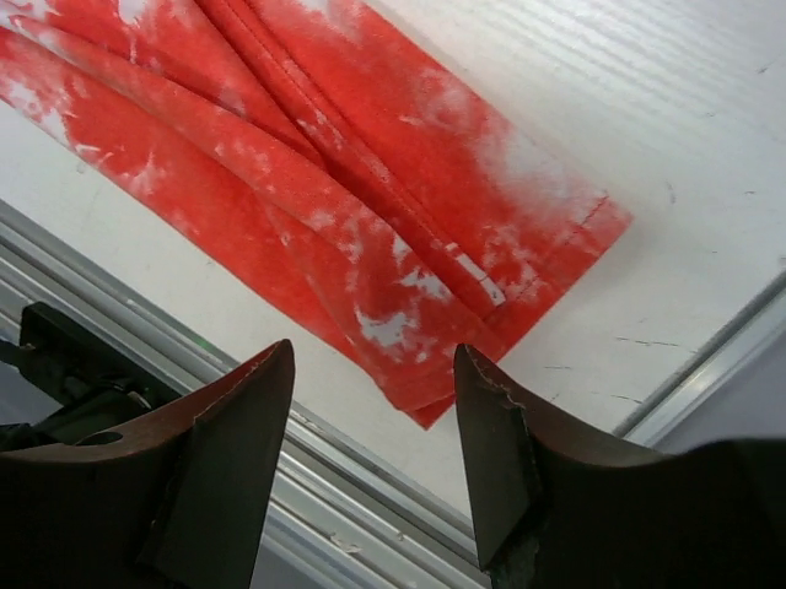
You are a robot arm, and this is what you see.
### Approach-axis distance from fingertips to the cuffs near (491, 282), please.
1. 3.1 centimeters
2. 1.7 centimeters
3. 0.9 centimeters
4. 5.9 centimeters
4. 5.9 centimeters

